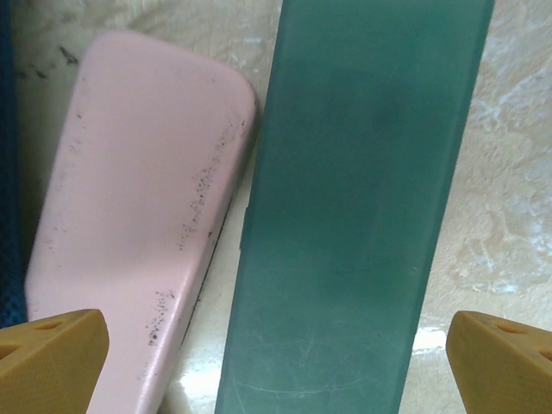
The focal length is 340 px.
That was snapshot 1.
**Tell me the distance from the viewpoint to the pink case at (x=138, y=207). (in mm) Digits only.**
126

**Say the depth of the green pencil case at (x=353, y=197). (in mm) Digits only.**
119

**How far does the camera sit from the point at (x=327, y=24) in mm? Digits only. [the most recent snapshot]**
115

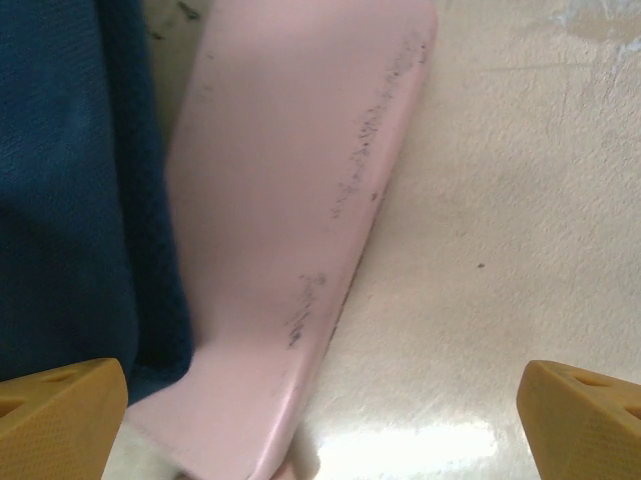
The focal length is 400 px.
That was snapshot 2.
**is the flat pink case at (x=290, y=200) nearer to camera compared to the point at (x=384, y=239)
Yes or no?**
yes

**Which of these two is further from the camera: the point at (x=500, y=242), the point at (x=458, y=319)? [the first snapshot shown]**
point at (x=500, y=242)

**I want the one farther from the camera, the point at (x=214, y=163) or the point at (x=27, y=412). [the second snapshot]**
point at (x=214, y=163)

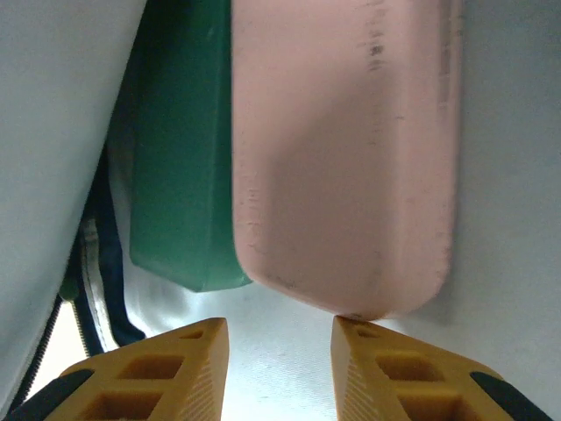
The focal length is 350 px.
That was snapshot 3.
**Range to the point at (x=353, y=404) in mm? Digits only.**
70

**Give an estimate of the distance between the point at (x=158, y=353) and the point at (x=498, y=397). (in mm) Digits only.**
63

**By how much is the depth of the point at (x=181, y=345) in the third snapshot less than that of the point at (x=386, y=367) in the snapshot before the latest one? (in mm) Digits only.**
63

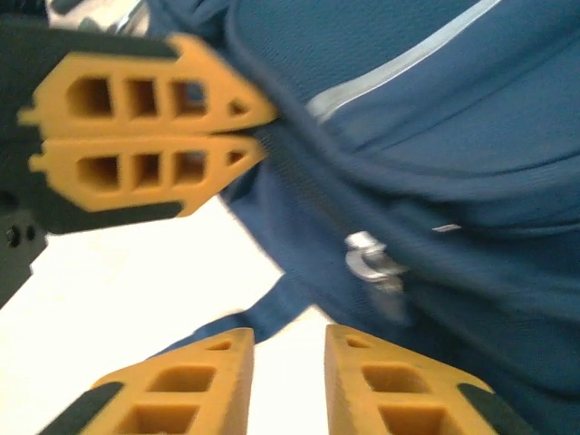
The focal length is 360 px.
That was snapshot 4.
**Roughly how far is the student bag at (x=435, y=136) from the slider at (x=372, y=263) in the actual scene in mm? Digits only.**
34

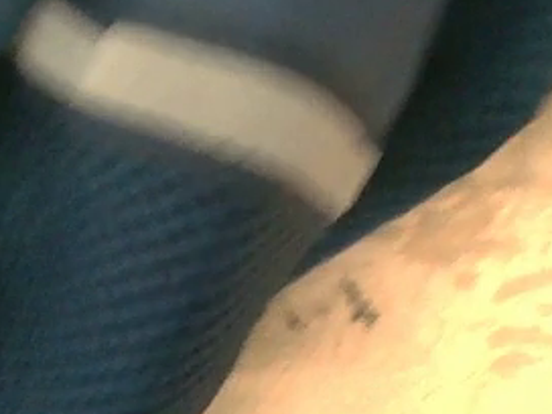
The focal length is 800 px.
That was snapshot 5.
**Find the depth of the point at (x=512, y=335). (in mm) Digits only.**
165

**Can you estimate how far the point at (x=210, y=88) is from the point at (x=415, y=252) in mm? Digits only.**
81

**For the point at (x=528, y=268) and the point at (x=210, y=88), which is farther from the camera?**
point at (x=528, y=268)

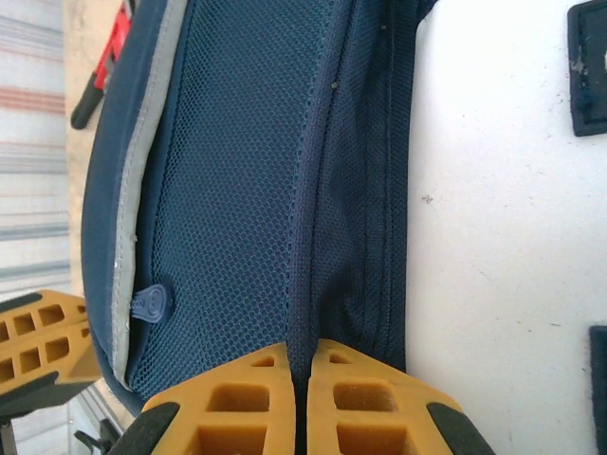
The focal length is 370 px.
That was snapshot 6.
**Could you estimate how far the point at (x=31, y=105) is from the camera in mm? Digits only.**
603

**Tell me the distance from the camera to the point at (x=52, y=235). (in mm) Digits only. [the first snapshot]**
133

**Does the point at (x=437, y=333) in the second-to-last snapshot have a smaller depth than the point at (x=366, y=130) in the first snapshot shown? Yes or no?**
no

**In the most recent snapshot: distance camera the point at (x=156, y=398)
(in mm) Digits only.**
65

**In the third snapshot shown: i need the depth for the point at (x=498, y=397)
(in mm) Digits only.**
56

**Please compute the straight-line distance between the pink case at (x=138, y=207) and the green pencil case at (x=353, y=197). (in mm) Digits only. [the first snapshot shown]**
78

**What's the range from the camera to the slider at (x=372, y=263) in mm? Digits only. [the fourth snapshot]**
92

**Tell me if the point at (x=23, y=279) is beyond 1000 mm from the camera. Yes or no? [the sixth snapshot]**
no

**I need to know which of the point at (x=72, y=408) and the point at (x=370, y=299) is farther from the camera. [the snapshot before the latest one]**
point at (x=370, y=299)

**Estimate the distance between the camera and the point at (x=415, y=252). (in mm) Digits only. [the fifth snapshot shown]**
175

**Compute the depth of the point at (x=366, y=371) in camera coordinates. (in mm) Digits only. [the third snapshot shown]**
64

